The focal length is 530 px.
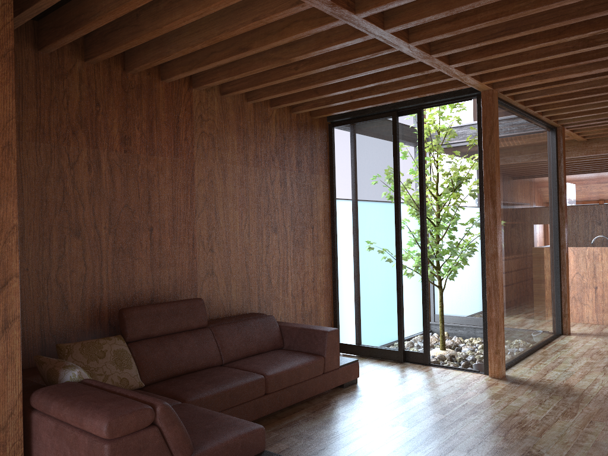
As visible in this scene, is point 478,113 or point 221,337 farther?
point 478,113

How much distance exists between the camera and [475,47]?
3428 mm

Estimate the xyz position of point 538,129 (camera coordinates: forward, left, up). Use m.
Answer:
(5.37, -2.30, 1.04)

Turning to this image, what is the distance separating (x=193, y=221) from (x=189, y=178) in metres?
0.32

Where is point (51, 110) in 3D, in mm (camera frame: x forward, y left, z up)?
(3116, 1546, 715)

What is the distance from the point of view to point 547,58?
344 cm

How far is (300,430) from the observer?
10.4ft

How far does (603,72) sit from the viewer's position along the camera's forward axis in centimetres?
388

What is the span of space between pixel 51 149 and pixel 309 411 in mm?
2306

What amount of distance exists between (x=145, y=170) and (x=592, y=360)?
161 inches

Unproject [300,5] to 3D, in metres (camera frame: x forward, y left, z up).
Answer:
(2.54, 0.06, 1.09)

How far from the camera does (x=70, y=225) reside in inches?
126

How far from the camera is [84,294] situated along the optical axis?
3243 mm

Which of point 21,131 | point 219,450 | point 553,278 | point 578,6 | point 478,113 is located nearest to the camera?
point 219,450

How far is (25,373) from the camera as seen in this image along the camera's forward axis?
9.29ft

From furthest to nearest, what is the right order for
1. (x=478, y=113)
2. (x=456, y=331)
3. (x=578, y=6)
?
(x=456, y=331) > (x=478, y=113) > (x=578, y=6)

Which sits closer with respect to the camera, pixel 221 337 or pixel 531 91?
pixel 221 337

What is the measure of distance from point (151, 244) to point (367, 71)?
75.1 inches

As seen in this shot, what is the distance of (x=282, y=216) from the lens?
4.67m

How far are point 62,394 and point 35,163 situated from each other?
1.50 meters

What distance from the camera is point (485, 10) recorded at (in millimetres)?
2815

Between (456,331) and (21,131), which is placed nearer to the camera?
(21,131)

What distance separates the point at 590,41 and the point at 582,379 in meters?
2.50
